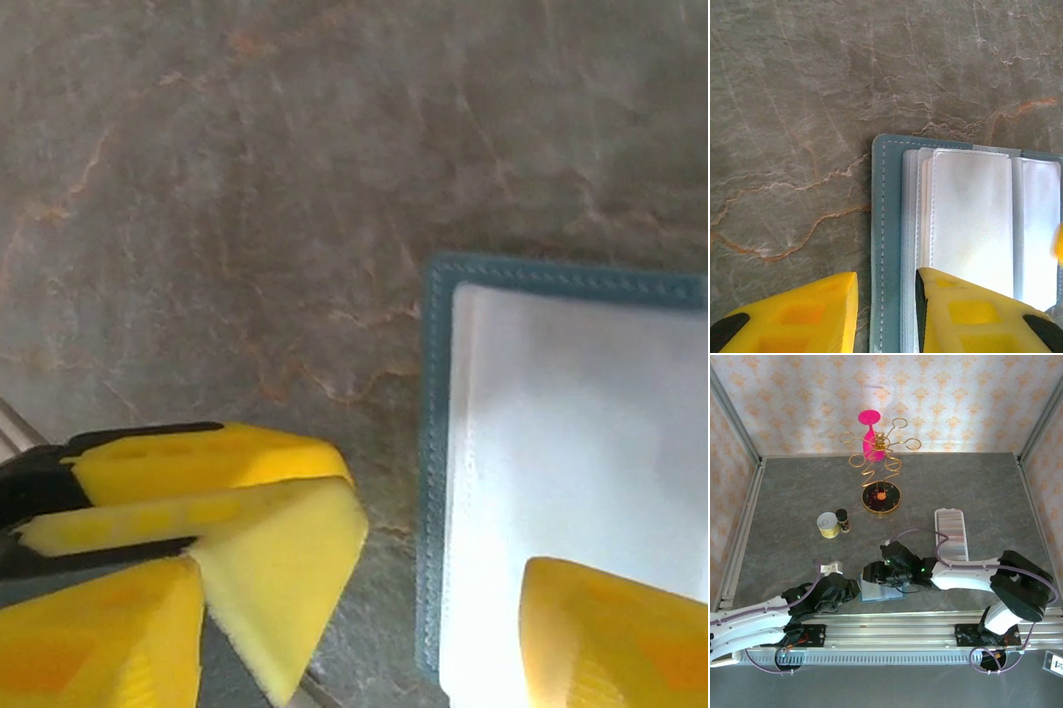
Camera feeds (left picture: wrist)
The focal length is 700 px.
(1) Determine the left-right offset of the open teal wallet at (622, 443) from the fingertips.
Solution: 4.3 centimeters right
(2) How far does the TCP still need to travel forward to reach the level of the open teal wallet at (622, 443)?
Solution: 2.8 centimeters
